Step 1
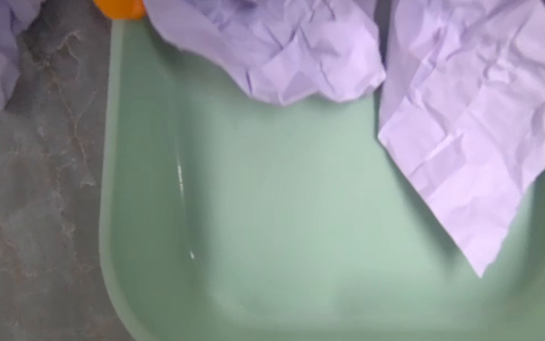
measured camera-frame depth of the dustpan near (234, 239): 0.131 m
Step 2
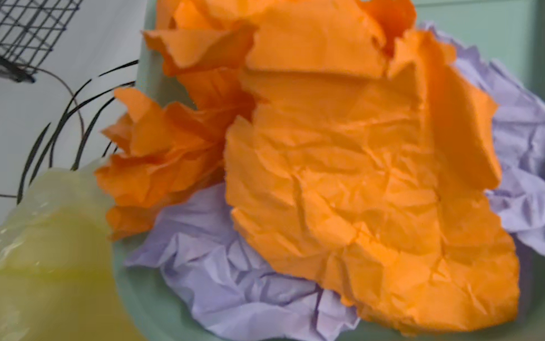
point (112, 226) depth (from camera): 0.113 m
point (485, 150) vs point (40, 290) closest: point (485, 150)
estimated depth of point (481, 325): 0.087 m
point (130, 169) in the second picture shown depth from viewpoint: 0.111 m
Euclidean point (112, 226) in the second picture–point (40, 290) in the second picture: 0.181 m
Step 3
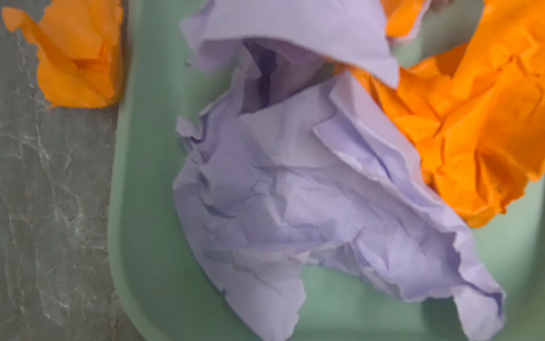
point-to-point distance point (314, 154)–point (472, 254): 0.051 m
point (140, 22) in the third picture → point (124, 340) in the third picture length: 0.102 m
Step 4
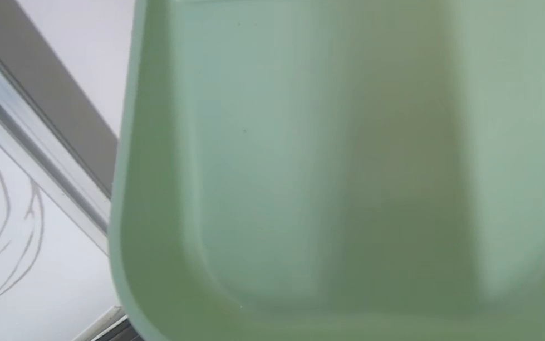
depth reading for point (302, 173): 0.129 m
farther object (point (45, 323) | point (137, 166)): point (45, 323)
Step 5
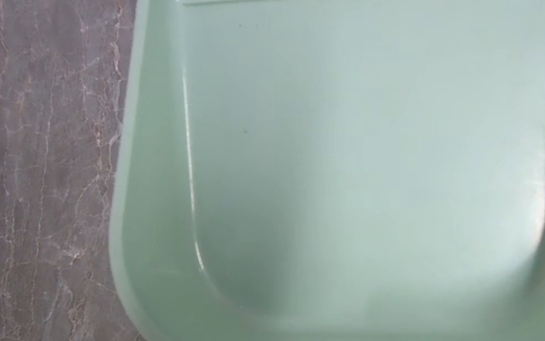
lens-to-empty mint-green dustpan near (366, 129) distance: 0.123 m
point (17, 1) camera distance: 0.249 m
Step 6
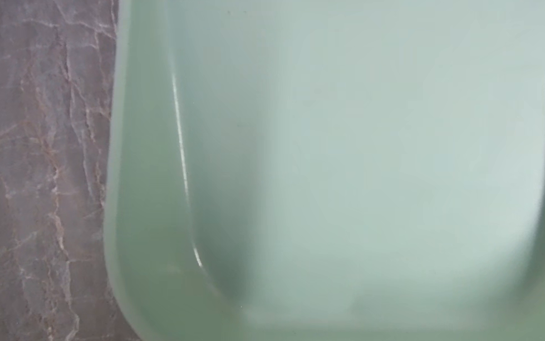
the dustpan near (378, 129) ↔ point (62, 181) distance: 0.123 m
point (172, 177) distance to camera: 0.136 m
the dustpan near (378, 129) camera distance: 0.116 m
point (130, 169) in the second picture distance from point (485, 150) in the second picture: 0.091 m
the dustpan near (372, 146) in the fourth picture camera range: 0.123 m
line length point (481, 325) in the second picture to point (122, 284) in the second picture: 0.097 m
